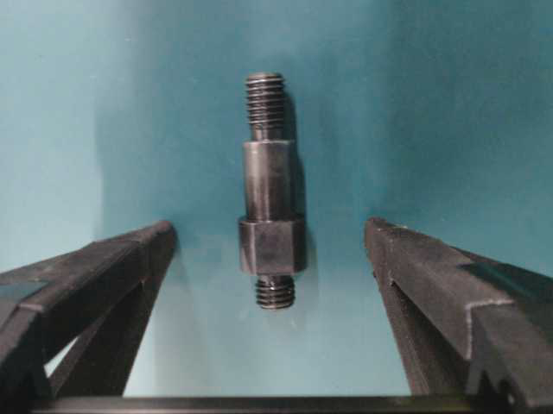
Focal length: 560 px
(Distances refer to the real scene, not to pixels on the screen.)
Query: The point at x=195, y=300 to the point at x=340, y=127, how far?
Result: 0.071 metres
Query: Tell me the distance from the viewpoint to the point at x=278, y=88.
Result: 0.155 metres
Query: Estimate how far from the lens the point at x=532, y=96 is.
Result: 0.167 metres
